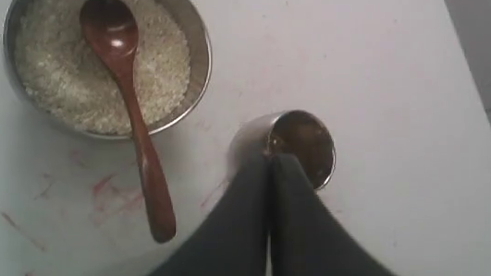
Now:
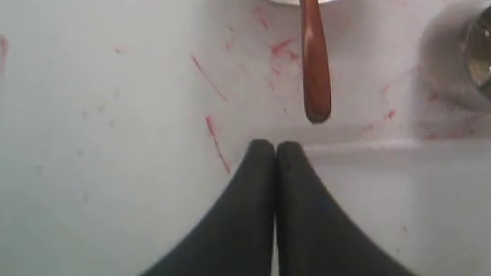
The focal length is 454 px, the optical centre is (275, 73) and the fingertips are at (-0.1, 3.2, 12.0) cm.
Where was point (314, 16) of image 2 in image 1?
[147, 146]
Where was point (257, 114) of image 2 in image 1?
[85, 256]
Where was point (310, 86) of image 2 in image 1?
[154, 209]
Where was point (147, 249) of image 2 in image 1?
out of view
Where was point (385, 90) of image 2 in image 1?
[204, 203]
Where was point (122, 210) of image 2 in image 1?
out of view
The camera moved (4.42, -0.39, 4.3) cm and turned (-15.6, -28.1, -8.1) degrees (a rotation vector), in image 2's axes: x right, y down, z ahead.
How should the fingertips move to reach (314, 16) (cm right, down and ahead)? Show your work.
Match in image 1: (147, 146)
Lens distortion: small
With the camera's turn undone = (147, 146) rotated by (15.6, 28.1, 8.1) degrees = (375, 17)
Shift in x = 375 - 314 = 61 px
Pixels from centre = 375 - 275 = 100 px
Depth = (focal length * move right - pixels from centre * move ahead) / shift = (454 * 4.42 - 100 * 4.3) / 61 = (2006.68 - 430) / 61 = 1576.68 / 61 = 25.8 cm
Right of the camera = (x - centre x) * depth / focal length = (314 - 275) * 25.8 / 454 = 2.2 cm
Down from the camera = (y - centre y) * depth / focal length = (16 - 73) * 25.8 / 454 = -3.2 cm
Offset = (right, down, depth) - fingertips = (2.2, -3.2, 25.8) - (-0.1, 3.2, 12.0) = (2.3, -6.4, 13.8) cm
Between the fingers? no
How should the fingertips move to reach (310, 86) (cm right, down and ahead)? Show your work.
Match in image 1: (154, 209)
Lens distortion: small
With the camera's turn undone = (154, 209) rotated by (15.6, 28.1, 8.1) degrees = (374, 77)
Shift in x = 374 - 310 = 64 px
Pixels from centre = 374 - 275 = 99 px
Depth = (focal length * move right - pixels from centre * move ahead) / shift = (454 * 4.42 - 99 * 4.3) / 64 = (2006.68 - 425.7) / 64 = 1580.98 / 64 = 24.7 cm
Right of the camera = (x - centre x) * depth / focal length = (310 - 275) * 24.7 / 454 = 1.9 cm
Down from the camera = (y - centre y) * depth / focal length = (86 - 73) * 24.7 / 454 = 0.7 cm
Offset = (right, down, depth) - fingertips = (1.9, 0.7, 24.7) - (-0.1, 3.2, 12.0) = (2.0, -2.5, 12.7) cm
Between the fingers? no
